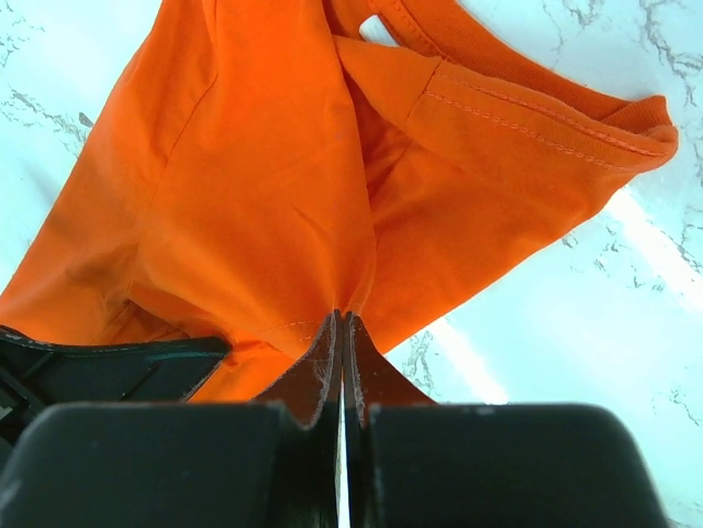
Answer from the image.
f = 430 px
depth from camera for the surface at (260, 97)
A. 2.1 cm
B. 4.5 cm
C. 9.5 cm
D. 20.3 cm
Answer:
D.
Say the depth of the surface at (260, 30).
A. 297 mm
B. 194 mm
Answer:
B.
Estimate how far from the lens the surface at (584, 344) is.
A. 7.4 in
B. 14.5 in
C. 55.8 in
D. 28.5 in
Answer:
A.
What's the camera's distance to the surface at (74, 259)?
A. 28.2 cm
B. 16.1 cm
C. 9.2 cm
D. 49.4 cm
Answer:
A.
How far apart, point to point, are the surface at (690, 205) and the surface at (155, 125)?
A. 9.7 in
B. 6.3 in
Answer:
A.
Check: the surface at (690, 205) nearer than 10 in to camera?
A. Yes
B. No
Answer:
A.
